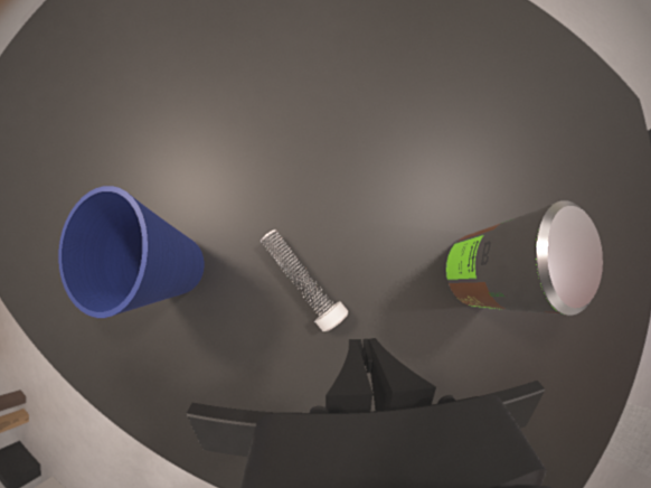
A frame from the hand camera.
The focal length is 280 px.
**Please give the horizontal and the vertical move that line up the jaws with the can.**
Move 9.2 centimeters right and 3.2 centimeters up.

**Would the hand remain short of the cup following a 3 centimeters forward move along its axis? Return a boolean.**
true

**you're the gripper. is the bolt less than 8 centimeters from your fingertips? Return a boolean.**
false

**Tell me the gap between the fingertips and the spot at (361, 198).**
Roughly 14.8 centimeters.

